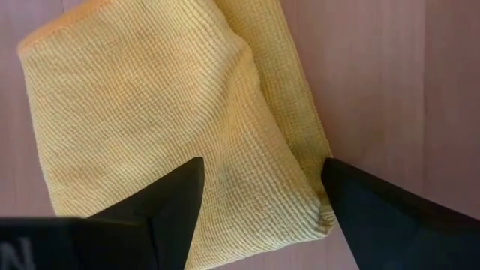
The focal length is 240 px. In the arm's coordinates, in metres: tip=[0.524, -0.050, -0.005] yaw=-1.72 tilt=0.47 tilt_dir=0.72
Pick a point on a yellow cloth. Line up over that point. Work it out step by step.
Yellow cloth: pixel (166, 78)
Spot straight below the gripper: (261, 176)
Gap right in the picture ≈ -0.049 m
Gap up in the picture ≈ 0.046 m
Picture right, in the arm's axes = (cos(yaw), sin(yaw)) = (cos(-1.72), sin(-1.72)) = (-0.149, -0.989)
Picture up, in the arm's axes = (-sin(yaw), cos(yaw)) = (0.989, -0.149)
Move = gap right * picture right + gap up * picture up = -0.049 * (-0.149, -0.989) + 0.046 * (0.989, -0.149) = (0.053, 0.042) m
Goal = tip + move = (0.524, -0.050) + (0.053, 0.042) = (0.577, -0.008) m
Length of the move = sqrt(0.053^2 + 0.042^2) = 0.068 m
Lined up before the move (within 0.02 m)? 0.068 >= 0.02, so no
